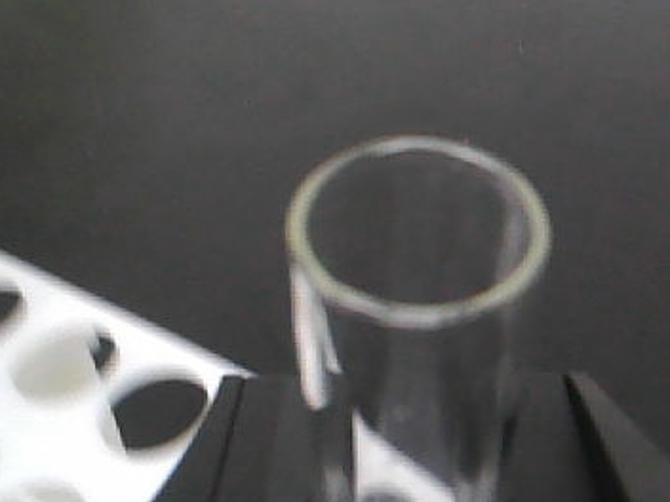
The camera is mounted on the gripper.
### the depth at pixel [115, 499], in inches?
8.0 inches

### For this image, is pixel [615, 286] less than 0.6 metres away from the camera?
Yep

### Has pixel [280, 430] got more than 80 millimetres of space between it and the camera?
Yep

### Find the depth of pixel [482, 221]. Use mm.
106 millimetres

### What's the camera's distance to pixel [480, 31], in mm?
547 millimetres

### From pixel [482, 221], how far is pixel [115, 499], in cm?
12.6 centimetres

